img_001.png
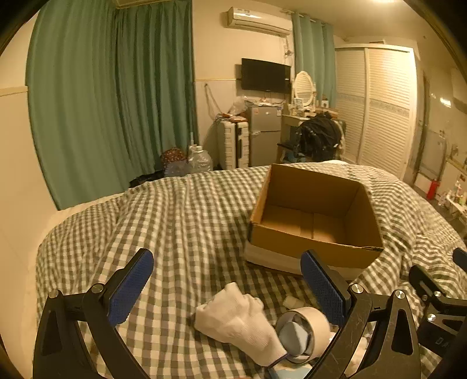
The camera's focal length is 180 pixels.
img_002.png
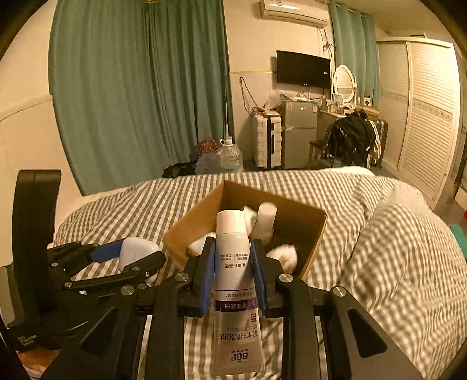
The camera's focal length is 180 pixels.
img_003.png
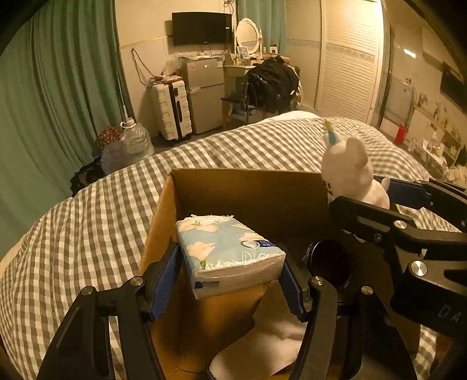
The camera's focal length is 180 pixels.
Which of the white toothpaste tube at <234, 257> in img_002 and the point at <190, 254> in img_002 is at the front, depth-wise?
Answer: the white toothpaste tube at <234, 257> in img_002
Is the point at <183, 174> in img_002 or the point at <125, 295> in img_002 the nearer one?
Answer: the point at <125, 295> in img_002
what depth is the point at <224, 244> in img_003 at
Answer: about 9.3 cm
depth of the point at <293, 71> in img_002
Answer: about 178.0 cm
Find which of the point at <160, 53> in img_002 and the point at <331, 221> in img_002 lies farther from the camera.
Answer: the point at <160, 53> in img_002
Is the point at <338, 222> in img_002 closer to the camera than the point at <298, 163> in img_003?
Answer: no
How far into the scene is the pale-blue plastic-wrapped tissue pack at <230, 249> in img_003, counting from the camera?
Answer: about 9.0 cm
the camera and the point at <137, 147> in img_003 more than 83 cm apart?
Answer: yes
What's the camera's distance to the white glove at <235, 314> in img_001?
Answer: about 18.5 cm
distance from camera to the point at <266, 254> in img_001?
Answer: about 27.1 cm
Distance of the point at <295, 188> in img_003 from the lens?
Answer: about 15.2 cm
